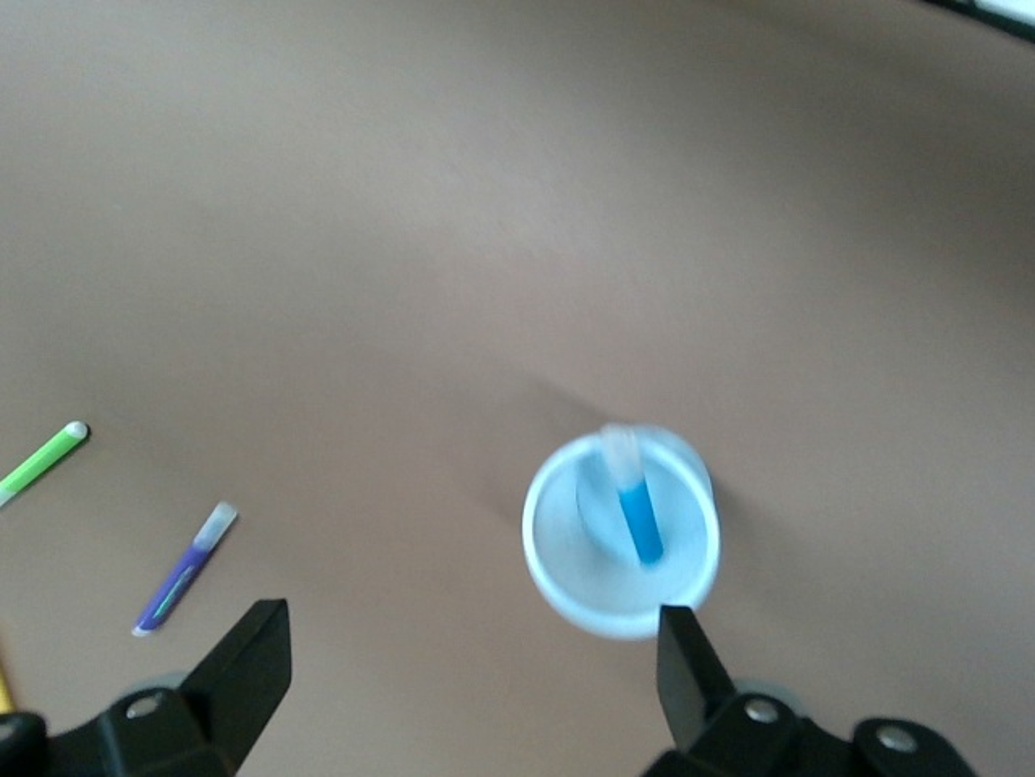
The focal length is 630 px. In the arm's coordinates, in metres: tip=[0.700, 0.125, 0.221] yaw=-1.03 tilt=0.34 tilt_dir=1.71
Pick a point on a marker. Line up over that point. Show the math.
Marker: pixel (173, 586)
Spot straight below the gripper: (613, 495)
Offset right in the image ≈ -0.334 m
Offset up in the image ≈ -0.082 m
Image right, in the arm's axes = (cos(yaw), sin(yaw)) = (cos(-1.03), sin(-1.03)) = (0.515, -0.857)
Image up, in the arm's axes = (-sin(yaw), cos(yaw)) = (0.857, 0.515)
Move = offset right × image right + offset up × image up = -0.334 × (0.515, -0.857) + (-0.082) × (0.857, 0.515) = (-0.242, 0.244) m
New position = tip + move = (0.700, 0.125) + (-0.242, 0.244) = (0.458, 0.369) m
Distance to move = √((-0.242)² + 0.244²) = 0.344 m
Lined up to begin with (within 0.02 m)? 0.344 ≥ 0.02, so no
